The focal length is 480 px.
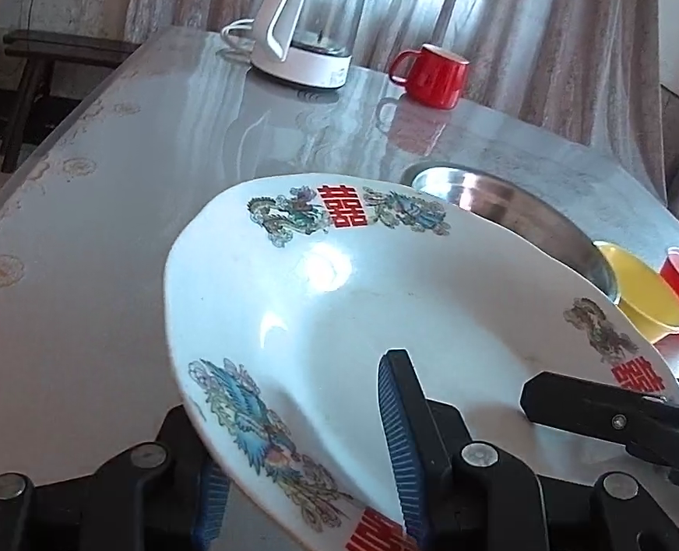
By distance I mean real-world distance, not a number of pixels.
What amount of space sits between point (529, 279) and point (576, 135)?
182.3cm

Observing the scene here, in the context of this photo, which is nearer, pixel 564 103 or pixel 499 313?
pixel 499 313

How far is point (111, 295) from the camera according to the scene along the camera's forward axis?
0.223 meters

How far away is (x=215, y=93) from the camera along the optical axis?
1.580ft

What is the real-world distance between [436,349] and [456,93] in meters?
0.619

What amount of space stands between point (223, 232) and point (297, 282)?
3.3 cm

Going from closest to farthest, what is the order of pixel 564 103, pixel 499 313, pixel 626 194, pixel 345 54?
pixel 499 313
pixel 345 54
pixel 626 194
pixel 564 103

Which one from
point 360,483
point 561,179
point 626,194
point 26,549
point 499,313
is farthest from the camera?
point 626,194

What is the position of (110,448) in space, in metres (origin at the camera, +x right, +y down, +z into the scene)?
(-0.088, 0.069, 0.163)

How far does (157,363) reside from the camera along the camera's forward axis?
202 mm

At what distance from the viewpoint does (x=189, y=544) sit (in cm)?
6.6

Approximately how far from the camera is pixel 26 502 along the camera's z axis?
6.3 centimetres

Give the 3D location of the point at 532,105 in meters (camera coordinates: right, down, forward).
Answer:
(0.792, -0.672, 1.743)

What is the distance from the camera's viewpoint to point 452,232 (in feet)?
0.688

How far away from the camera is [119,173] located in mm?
307

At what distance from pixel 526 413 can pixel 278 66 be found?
0.516m

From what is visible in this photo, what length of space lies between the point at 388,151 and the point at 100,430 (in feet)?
1.348

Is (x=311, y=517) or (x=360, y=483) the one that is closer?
(x=311, y=517)

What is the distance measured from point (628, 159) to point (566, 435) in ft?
6.998

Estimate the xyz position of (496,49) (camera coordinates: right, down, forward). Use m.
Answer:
(0.638, -0.882, 1.677)

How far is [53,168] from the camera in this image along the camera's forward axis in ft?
0.939

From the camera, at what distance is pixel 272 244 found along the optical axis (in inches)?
6.45

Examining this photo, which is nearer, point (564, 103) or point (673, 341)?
point (673, 341)
